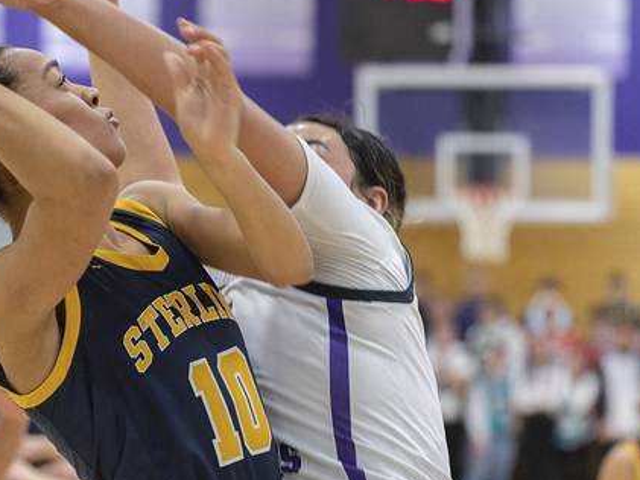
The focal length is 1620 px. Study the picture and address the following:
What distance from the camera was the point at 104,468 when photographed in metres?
2.65

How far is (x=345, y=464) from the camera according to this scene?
276 centimetres

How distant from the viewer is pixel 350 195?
2.81m

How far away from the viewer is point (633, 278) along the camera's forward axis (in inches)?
646

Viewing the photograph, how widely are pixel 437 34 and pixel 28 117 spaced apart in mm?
8154

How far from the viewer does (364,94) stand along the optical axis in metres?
12.7

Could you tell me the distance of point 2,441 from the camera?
4214 mm

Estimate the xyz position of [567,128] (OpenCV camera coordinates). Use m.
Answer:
(2.00, -0.90, 13.25)

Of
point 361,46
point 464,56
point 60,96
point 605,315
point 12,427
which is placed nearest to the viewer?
point 60,96

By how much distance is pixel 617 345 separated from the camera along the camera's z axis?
12262 mm

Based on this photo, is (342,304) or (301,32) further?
(301,32)

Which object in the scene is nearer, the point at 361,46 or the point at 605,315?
the point at 361,46

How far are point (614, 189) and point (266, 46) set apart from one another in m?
3.74

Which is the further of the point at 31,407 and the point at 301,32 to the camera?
the point at 301,32

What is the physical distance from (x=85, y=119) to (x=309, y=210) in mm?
401

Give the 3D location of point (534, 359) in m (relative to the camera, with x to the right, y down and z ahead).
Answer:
(1.61, 0.90, 12.29)

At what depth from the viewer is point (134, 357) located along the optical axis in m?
2.63

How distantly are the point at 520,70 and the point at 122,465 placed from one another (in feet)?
35.0

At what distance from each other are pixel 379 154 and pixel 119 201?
0.54 metres

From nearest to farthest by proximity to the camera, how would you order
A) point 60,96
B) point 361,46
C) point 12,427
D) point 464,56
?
point 60,96 < point 12,427 < point 361,46 < point 464,56

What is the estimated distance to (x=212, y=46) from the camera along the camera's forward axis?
2457 millimetres

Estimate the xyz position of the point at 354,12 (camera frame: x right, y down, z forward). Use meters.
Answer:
(0.22, -1.46, 10.48)

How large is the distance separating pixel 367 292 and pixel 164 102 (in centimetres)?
52
